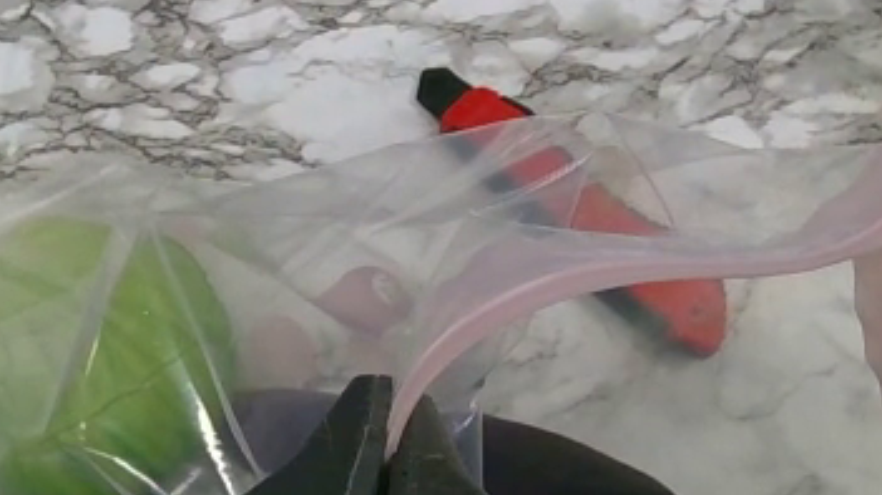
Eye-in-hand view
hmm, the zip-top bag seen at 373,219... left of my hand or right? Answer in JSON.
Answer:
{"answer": "left"}
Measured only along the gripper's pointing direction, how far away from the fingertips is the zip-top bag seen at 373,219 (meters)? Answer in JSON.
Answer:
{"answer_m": 0.187}
